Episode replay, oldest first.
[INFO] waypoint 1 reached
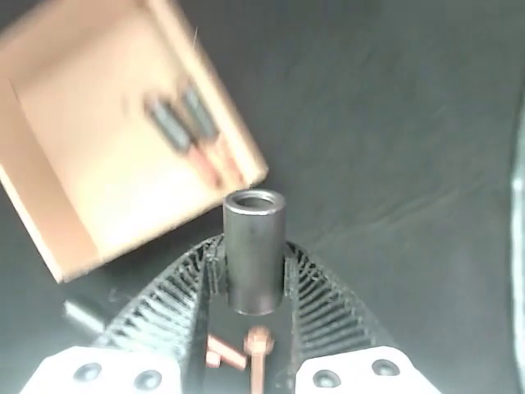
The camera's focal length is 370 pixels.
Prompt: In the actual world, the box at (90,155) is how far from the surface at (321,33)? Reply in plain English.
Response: Going straight from the box at (90,155) to the surface at (321,33) covers 17.9 cm.

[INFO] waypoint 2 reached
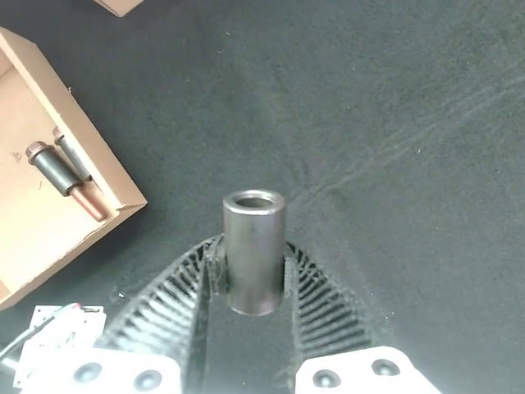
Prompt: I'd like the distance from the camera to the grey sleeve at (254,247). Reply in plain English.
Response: Seen from the camera, the grey sleeve at (254,247) lies at a depth of 11.1 cm.

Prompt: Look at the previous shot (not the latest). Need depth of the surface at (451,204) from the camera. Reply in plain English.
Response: The scene depth at the surface at (451,204) is 23.1 cm.

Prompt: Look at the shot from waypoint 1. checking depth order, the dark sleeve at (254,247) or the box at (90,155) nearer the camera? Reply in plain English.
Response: Between the dark sleeve at (254,247) and the box at (90,155), the one closer to the camera is the dark sleeve.

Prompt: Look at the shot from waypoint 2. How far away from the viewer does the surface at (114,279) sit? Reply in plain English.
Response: Along the camera's viewing axis, the surface at (114,279) is 30.0 cm out.

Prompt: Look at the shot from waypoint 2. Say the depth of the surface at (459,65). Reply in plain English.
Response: Relative to the camera, the surface at (459,65) sits at a depth of 24.3 cm.

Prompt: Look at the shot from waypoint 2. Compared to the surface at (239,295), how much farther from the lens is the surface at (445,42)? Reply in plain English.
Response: The offset in depth of the surface at (445,42) relative to the surface at (239,295) is 12.6 cm.

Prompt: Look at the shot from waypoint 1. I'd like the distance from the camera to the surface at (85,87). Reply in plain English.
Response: The image puts the surface at (85,87) at a depth of 26.0 cm.

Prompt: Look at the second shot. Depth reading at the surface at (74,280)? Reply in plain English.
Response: The surface at (74,280) lies at roughly 30.6 cm from the camera.

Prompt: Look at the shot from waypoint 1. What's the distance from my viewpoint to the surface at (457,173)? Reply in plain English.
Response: In camera coordinates, the surface at (457,173) has a depth of 22.8 cm.

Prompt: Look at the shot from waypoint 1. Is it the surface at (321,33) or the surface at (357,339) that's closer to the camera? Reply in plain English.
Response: Depth-wise, of the surface at (321,33) and the surface at (357,339), the nearer is the surface at (357,339).

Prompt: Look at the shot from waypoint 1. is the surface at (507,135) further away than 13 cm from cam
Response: Yes.

